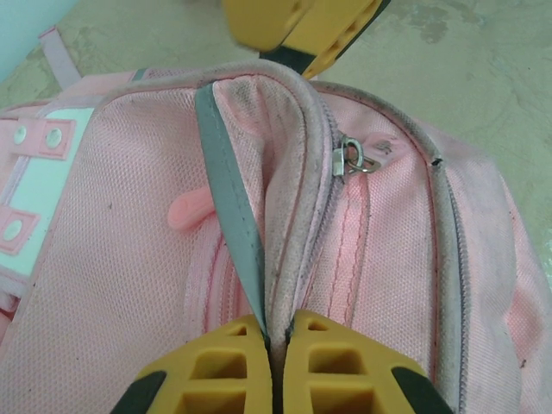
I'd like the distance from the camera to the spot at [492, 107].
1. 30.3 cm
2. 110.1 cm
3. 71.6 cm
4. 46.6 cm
1

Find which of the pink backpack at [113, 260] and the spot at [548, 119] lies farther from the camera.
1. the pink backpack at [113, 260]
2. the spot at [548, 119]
2

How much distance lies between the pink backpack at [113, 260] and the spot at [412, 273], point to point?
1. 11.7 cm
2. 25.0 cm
1

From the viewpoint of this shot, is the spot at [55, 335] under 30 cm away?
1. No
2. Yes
2

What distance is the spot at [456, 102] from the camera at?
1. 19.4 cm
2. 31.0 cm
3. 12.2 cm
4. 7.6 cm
2

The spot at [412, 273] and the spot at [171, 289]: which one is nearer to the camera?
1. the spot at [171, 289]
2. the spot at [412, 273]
2

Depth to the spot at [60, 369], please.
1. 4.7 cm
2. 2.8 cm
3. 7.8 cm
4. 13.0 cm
4

